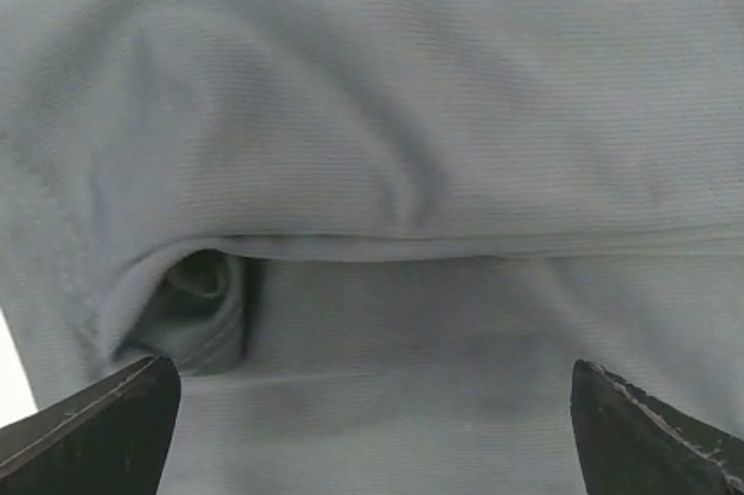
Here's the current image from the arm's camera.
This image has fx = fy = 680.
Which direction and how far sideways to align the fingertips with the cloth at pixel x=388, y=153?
right: 0.4cm
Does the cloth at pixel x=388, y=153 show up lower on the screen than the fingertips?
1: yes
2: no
2: no
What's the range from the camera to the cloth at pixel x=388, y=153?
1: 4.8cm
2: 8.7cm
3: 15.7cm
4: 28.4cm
3: 15.7cm
